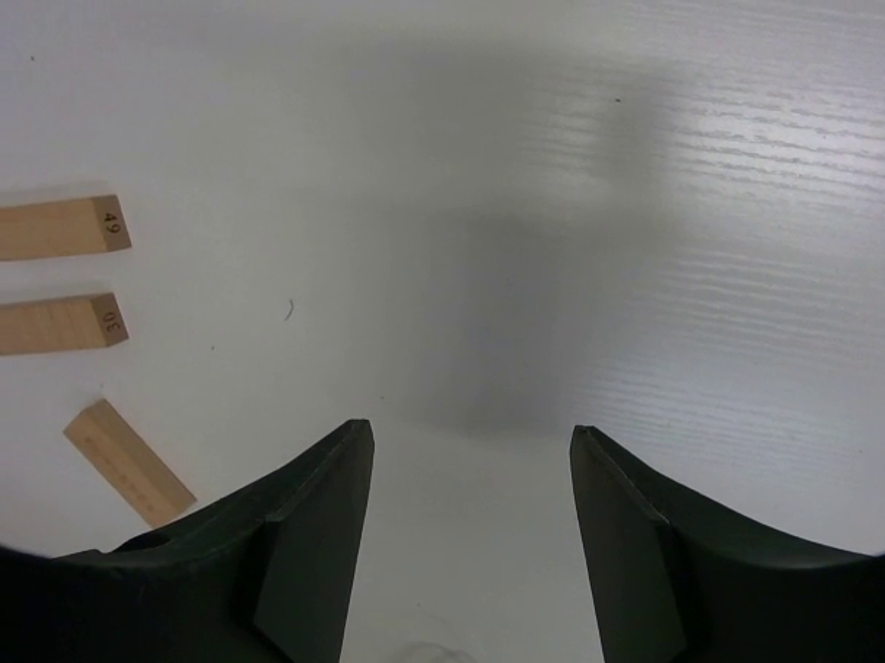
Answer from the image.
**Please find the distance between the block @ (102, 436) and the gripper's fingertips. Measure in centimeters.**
24.7

